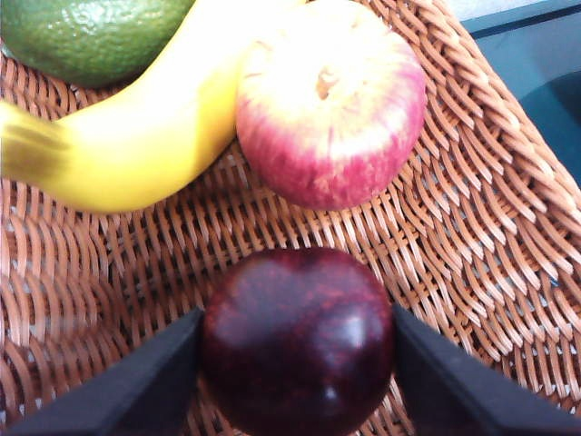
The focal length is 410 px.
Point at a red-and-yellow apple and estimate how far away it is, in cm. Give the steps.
Position in the image: (331, 101)
Edge pixels: (263, 178), (393, 32)
Span in the image = sqrt((393 - 263)^2 + (178 - 32)^2) = 195 px
Physical span: about 6.5 cm
Distance from the camera = focal length * physical span / span in the image = 410 * 6.5 / 195 = 13.7 cm
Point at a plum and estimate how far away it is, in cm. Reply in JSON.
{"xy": [299, 341], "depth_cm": 10.0}
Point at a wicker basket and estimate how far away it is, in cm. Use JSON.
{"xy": [472, 228], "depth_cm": 16.2}
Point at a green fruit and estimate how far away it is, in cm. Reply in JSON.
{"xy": [92, 37], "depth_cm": 16.4}
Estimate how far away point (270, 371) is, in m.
0.10
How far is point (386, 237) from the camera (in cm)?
18.4
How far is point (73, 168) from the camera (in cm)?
11.6
